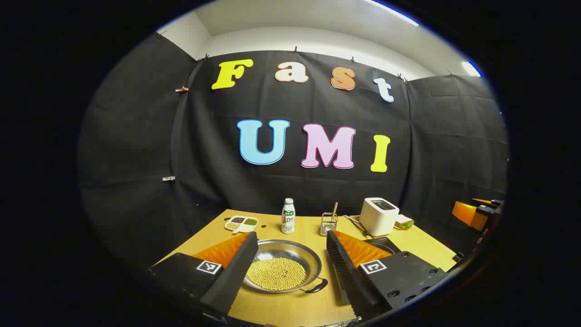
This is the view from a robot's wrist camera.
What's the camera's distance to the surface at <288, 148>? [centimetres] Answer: I'd say 89.2 centimetres.
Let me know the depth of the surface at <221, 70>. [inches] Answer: Maybe 30.5 inches.
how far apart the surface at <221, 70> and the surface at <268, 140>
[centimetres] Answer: About 76.4 centimetres.
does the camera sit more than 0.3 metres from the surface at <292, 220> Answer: yes
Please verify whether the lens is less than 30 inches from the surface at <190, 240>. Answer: yes
